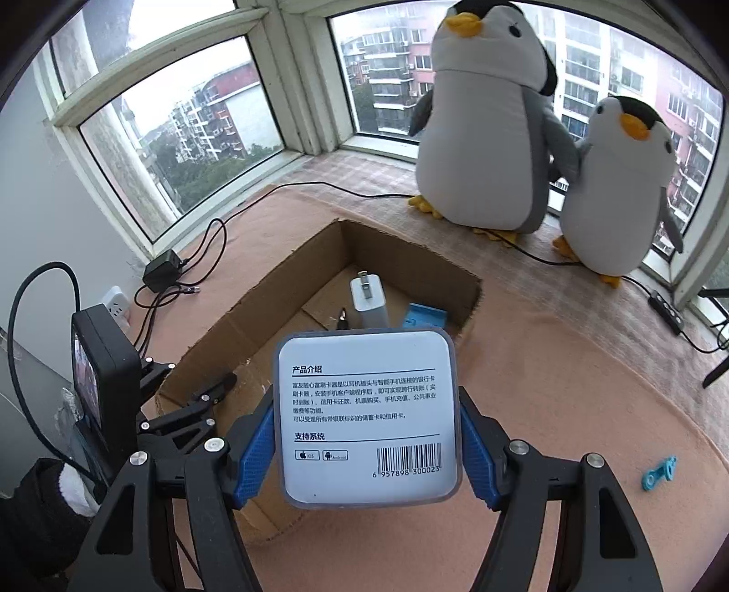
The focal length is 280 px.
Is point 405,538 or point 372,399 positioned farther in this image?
point 405,538

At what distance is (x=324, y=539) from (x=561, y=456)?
20.4 centimetres

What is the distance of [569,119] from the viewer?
205mm

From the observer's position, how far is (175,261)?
1.252 ft

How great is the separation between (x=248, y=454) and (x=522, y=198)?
1.069 ft

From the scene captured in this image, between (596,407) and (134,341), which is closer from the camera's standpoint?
(596,407)

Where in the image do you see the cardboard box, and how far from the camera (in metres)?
(255, 305), 0.253 metres

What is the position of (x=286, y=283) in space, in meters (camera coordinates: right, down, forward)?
(-0.079, -0.032, 0.270)

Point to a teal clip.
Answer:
(658,474)

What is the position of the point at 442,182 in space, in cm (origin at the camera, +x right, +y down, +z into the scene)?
(9.0, -15.8, 29.7)

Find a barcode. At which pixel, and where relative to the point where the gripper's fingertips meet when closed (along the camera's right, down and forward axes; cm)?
(408,458), offset (1.4, 1.2, -4.2)

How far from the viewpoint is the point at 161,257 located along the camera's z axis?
36.9cm

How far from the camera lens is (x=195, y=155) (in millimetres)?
410

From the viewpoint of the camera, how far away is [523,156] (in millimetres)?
221

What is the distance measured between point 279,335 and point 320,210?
0.219m

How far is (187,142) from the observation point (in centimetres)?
38.1

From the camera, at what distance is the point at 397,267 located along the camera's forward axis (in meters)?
0.268

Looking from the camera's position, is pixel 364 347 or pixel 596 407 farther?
pixel 596 407

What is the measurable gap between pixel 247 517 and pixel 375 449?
0.168m

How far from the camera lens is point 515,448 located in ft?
0.231
